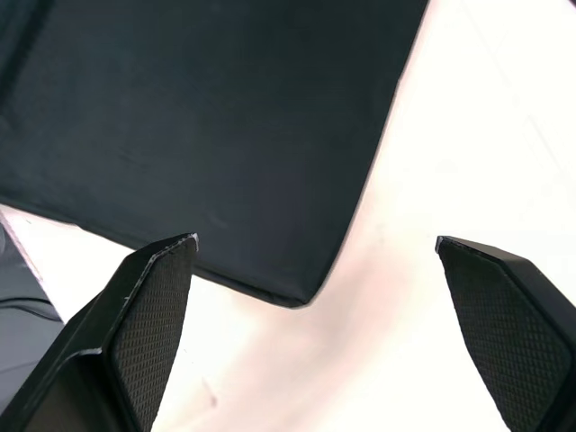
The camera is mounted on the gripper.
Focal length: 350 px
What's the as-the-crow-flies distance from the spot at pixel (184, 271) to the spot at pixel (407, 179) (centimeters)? 20.3 cm
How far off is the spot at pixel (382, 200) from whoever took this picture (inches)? 9.8 in
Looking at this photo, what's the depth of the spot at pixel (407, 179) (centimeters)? 25.7 cm
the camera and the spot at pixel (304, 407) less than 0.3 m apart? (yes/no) yes
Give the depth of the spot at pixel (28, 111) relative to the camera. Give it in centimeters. 19.9 cm
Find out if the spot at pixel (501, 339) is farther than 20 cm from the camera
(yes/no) no
